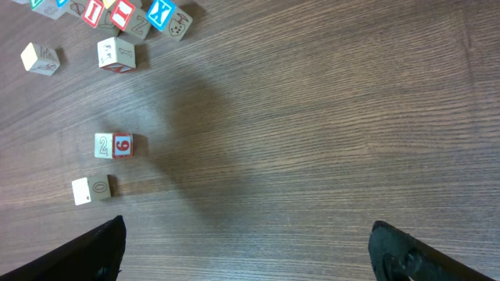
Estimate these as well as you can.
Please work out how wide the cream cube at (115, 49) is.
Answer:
0.040 m
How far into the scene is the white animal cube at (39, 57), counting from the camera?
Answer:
0.346 m
